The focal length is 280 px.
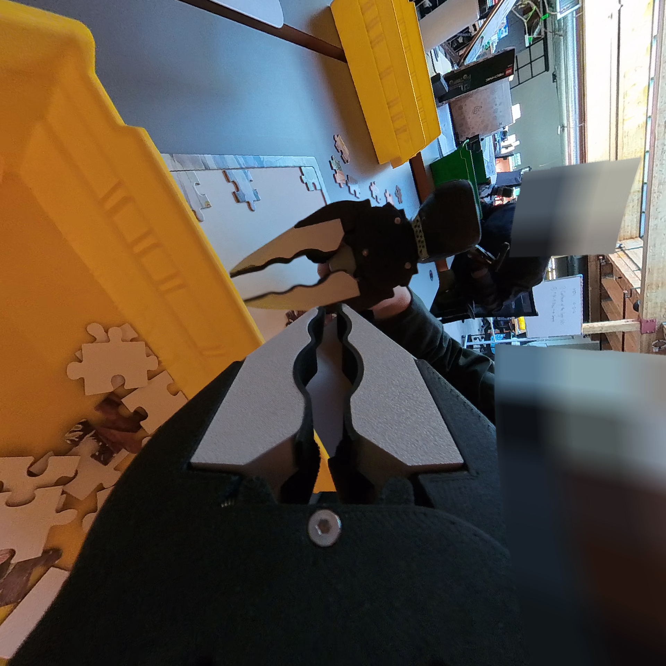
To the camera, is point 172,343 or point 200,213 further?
point 200,213

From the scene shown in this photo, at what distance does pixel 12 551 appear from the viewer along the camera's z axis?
14.0 cm

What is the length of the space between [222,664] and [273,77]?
0.48 m

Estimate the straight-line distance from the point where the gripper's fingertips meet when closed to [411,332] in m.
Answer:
0.27

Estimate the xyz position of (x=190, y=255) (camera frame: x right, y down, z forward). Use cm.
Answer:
(-7.3, -4.0, 14.3)

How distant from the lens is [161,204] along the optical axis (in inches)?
5.23

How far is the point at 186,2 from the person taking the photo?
0.861 feet

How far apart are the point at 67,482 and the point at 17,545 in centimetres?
3.0

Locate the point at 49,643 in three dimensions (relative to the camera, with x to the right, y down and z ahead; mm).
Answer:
(-42, 46, 41)

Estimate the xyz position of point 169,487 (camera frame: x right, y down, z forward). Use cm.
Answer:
(-3.5, 3.3, 6.0)

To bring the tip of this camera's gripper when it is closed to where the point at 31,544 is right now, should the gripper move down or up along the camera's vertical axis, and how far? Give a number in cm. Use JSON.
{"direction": "down", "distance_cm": 12.4}

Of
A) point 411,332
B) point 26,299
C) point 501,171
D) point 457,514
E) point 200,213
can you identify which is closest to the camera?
point 457,514

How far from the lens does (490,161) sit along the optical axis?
5.467 ft

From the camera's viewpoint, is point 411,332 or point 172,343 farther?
point 411,332

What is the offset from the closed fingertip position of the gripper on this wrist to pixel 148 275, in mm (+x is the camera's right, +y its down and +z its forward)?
(-106, -19, 9)

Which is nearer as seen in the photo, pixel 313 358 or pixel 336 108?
pixel 313 358

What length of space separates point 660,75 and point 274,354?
23.120 feet

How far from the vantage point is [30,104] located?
0.12m

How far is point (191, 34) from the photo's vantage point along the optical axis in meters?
0.26

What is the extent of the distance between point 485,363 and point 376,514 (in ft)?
1.63

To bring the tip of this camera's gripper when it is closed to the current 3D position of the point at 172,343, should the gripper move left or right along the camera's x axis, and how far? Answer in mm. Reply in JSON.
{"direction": "left", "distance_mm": 107}

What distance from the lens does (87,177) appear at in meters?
0.14

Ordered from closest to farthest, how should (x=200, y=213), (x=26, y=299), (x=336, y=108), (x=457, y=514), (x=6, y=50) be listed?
(x=457, y=514), (x=6, y=50), (x=26, y=299), (x=200, y=213), (x=336, y=108)

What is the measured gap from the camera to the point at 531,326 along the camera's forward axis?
12.818 ft

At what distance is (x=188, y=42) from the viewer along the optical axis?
256 mm

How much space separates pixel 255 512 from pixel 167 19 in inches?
14.98

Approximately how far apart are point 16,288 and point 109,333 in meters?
0.05
